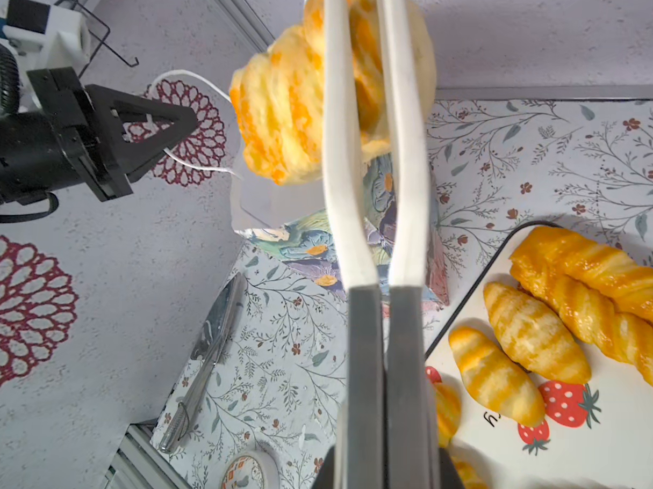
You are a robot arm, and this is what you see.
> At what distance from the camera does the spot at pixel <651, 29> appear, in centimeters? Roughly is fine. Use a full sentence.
Seen from the camera, the spot at pixel <651, 29> lies at a depth of 39 centimeters.
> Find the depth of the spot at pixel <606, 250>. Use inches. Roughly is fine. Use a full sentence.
The spot at pixel <606, 250> appears at a camera distance of 13 inches.
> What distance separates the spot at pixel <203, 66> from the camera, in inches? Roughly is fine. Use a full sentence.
In camera coordinates, the spot at pixel <203, 66> has a depth of 28 inches.
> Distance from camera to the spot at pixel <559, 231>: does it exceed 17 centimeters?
yes
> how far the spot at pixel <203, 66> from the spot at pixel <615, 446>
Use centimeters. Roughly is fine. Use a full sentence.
A straight line from the spot at pixel <203, 66> to the spot at pixel <615, 446> would be 81 centimeters long.
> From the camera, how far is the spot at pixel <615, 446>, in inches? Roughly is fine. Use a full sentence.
The range from the camera to the spot at pixel <615, 446> is 12 inches.
